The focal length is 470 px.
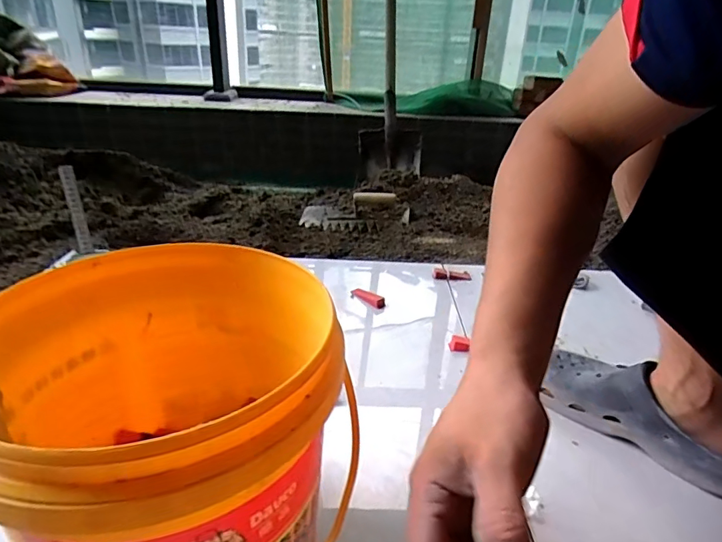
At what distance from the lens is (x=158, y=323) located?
1.464 ft

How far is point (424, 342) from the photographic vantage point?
229.6 centimetres

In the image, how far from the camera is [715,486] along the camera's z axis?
48.9 centimetres

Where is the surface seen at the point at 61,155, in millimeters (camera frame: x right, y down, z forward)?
(-776, -301, 1238)

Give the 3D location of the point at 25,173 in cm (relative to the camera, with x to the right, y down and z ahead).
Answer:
(-79.6, -23.2, 113.3)

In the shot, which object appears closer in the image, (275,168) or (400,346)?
(275,168)

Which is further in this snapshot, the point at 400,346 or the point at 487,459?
the point at 400,346

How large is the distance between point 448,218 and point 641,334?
1.772 ft

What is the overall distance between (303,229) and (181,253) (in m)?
0.786

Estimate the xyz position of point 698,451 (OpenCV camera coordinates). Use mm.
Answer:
(356, 190, 497)

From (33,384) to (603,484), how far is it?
566mm

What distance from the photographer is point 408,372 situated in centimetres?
243.2

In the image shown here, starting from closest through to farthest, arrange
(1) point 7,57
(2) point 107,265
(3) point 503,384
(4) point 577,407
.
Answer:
(3) point 503,384, (2) point 107,265, (4) point 577,407, (1) point 7,57

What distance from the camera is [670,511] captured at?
501 mm

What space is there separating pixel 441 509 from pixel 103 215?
1062 millimetres

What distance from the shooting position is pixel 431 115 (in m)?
1.730

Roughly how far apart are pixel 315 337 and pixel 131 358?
7.16 inches

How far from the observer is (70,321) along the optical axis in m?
0.392

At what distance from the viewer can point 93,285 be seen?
39.7 cm

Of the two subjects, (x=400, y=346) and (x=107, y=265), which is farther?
(x=400, y=346)

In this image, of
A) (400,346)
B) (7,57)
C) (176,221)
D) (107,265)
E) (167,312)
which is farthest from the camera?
(400,346)

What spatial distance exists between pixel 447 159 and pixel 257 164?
2.290 ft

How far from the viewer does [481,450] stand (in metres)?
0.251
